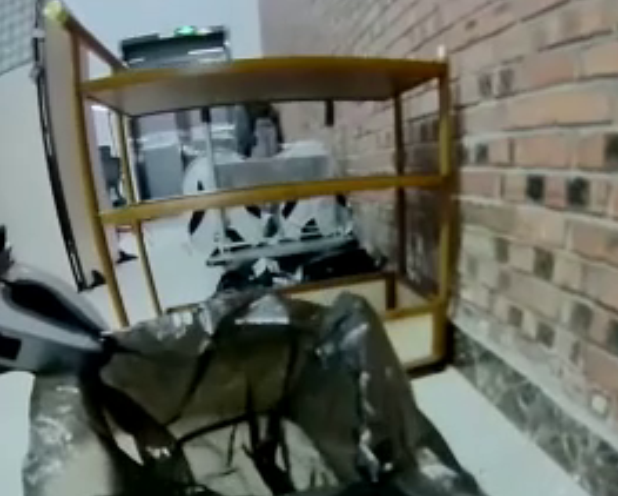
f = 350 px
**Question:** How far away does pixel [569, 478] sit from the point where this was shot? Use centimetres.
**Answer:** 39.7

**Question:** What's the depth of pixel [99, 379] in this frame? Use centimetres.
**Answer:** 24.0

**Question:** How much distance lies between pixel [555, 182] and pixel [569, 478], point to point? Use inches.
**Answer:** 19.1

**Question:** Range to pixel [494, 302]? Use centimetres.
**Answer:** 63.3

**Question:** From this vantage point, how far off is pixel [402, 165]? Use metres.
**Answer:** 0.909

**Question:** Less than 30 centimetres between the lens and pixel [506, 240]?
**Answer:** no

